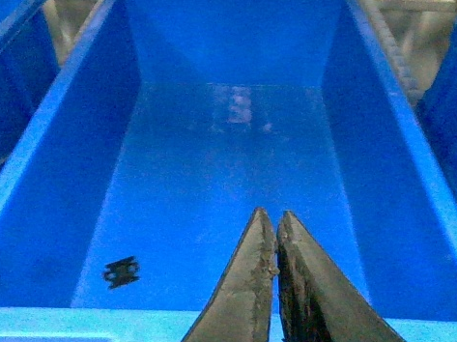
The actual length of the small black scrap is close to 0.038 m.
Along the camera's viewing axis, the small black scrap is 0.407 m out.
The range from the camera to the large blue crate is 0.406 m.
